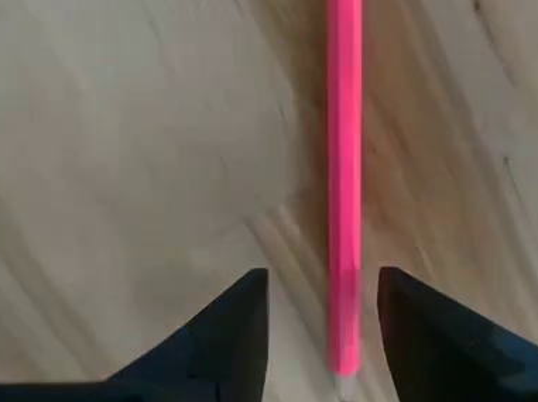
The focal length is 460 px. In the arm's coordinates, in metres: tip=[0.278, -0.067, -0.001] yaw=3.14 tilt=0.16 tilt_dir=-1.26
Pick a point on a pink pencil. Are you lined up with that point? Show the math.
Pink pencil: at (346, 165)
Going straight down, the gripper lands at: (329, 276)
Offset right in the image ≈ 0.003 m
Offset up in the image ≈ 0.028 m
Image right, in the arm's axes = (cos(yaw), sin(yaw)) = (cos(3.14), sin(3.14)) = (-1.000, 0.002)
Image up, in the arm's axes = (-sin(yaw), cos(yaw)) = (-0.002, -1.000)
Move = offset right * image right + offset up * image up = 0.003 * (-1.000, 0.002) + 0.028 * (-0.002, -1.000) = (-0.003, -0.028) m
Target = tip + move = (0.278, -0.067) + (-0.003, -0.028) = (0.275, -0.095) m
Distance to move = sqrt((-0.003)^2 + (-0.028)^2) = 0.028 m
Lined up (within 0.02 m)? 0.028 >= 0.02, so no
